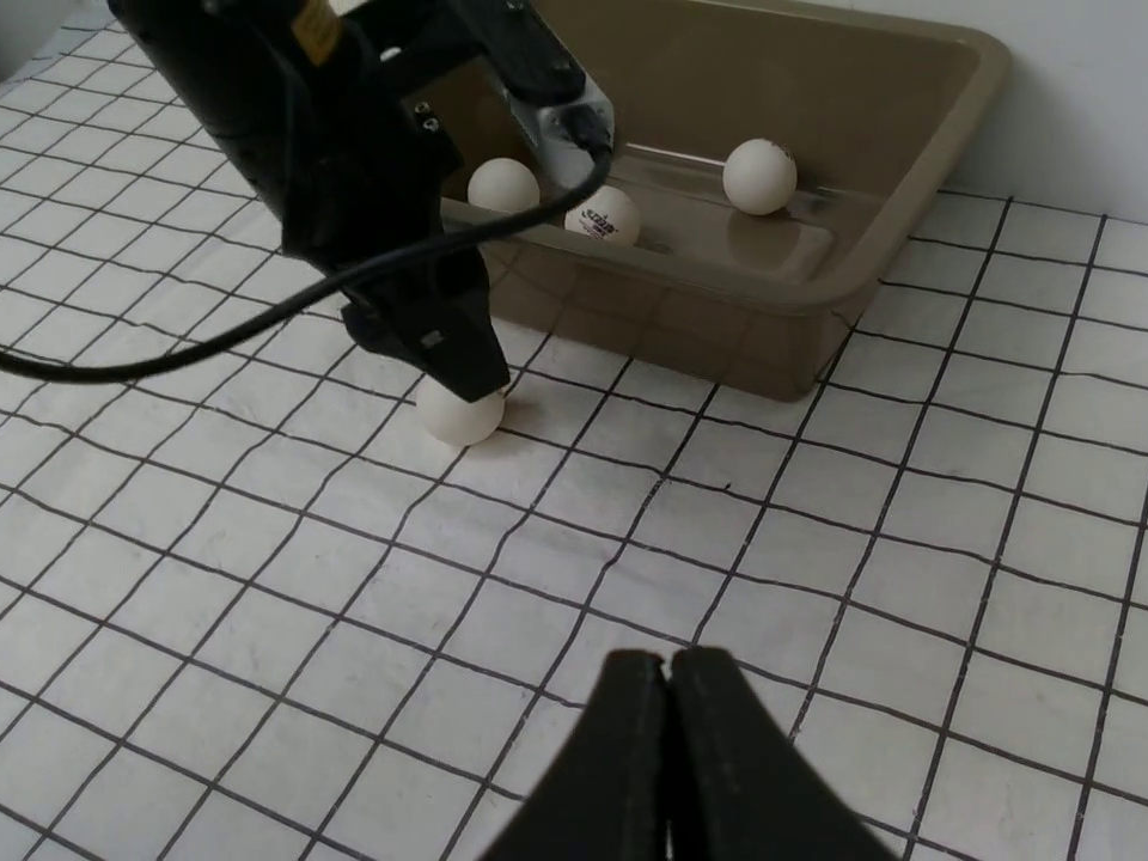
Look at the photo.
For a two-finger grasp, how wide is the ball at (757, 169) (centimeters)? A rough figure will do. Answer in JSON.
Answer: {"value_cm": 4}
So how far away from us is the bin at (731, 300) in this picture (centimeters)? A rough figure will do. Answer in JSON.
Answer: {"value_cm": 44}
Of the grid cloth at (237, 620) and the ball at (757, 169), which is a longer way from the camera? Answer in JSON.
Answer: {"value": "ball"}
